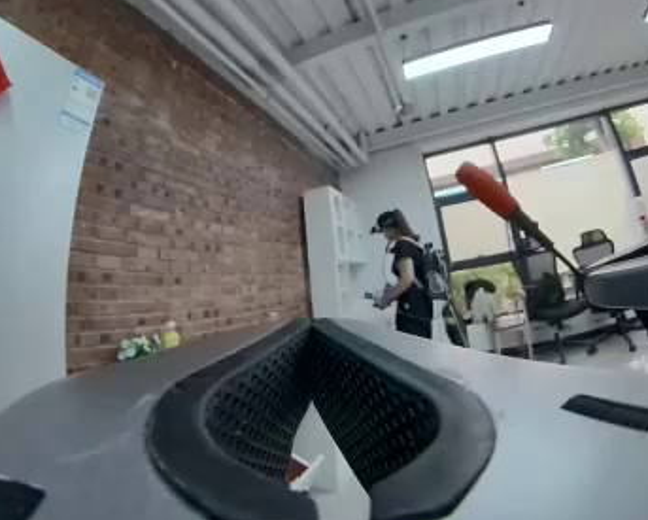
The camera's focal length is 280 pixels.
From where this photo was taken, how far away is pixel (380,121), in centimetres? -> Depth: 310.3 centimetres.
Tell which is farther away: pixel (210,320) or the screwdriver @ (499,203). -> Pixel (210,320) is farther.
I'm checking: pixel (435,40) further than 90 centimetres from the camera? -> Yep
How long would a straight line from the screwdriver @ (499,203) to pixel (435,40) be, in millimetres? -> Best guess: 2493 millimetres.
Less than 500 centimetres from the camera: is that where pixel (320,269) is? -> Yep
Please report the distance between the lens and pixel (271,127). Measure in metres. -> I'd estimate 2.178 metres.
